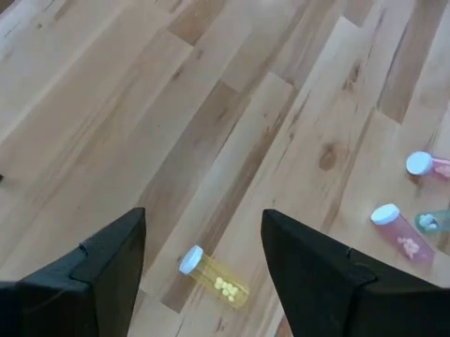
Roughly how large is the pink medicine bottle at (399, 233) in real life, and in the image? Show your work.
Actual size ≈ 7.9 cm
Edges: (378, 207), (423, 262)
Size in pixels = √((423 − 378)² + (262 − 207)²) = 71 px
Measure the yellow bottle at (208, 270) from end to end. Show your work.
Actual size ≈ 7.2 cm
Edges: (185, 255), (247, 297)
Size in pixels = √((247 − 185)² + (297 − 255)²) = 75 px
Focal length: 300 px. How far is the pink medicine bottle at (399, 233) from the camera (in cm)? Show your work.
Distance from the camera = focal length × actual size / size in pixels = 300 × 7.9 / 71 = 33.4 cm
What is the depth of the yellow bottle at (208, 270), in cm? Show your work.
Distance from the camera = focal length × actual size / size in pixels = 300 × 7.2 / 75 = 28.8 cm
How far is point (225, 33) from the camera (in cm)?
36.0
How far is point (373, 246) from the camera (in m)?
0.32
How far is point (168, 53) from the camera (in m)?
0.34
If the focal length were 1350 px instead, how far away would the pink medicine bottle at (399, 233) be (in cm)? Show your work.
Distance from the camera = focal length × actual size / size in pixels = 1350 × 7.9 / 71 = 150.2 cm
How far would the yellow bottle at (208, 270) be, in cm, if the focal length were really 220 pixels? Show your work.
Distance from the camera = focal length × actual size / size in pixels = 220 × 7.2 / 75 = 21.1 cm
